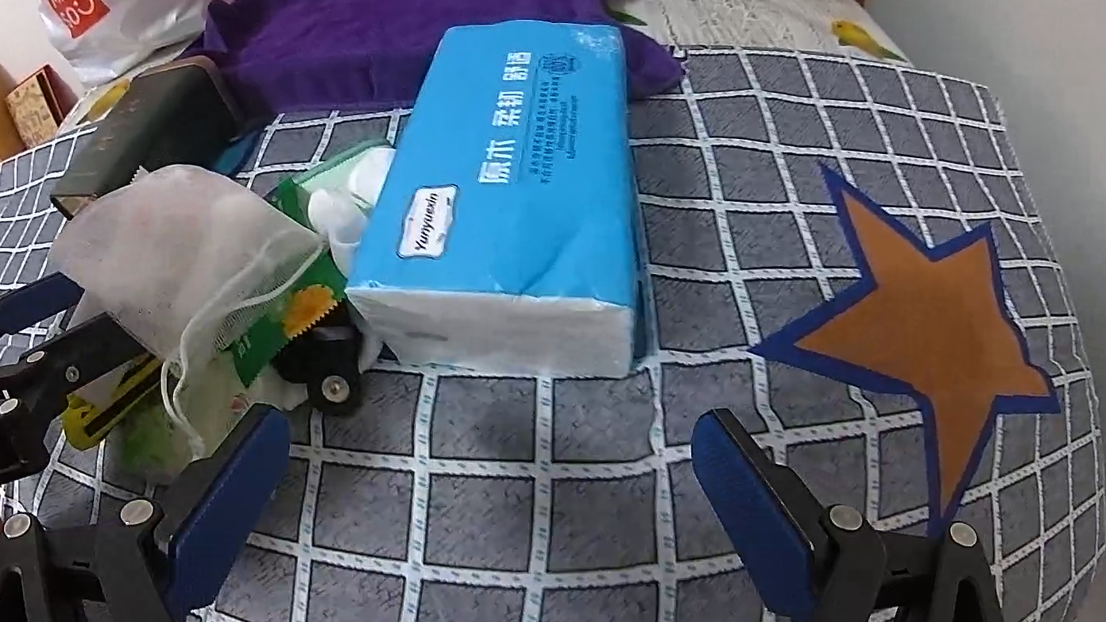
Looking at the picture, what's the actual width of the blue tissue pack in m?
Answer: 0.084 m
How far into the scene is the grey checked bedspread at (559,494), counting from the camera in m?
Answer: 0.152 m
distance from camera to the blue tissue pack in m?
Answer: 0.150 m
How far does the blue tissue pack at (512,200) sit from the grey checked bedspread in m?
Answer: 0.099 m
